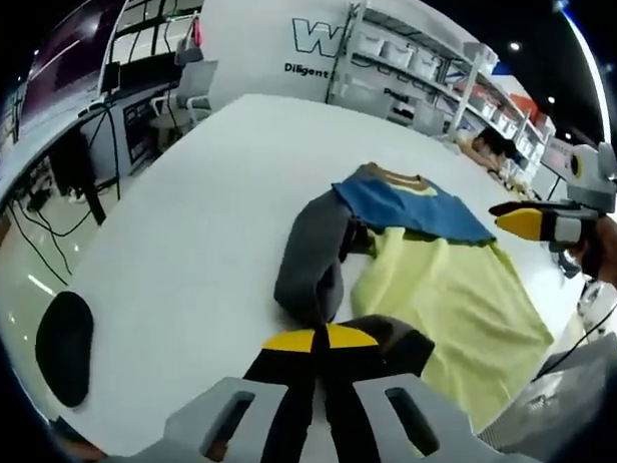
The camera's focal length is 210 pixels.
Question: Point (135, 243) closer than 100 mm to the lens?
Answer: no

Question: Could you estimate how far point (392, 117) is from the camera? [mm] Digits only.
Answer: 1947

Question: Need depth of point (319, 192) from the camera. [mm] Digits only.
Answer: 280

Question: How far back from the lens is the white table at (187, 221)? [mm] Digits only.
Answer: 196

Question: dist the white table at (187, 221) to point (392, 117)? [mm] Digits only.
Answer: 2372

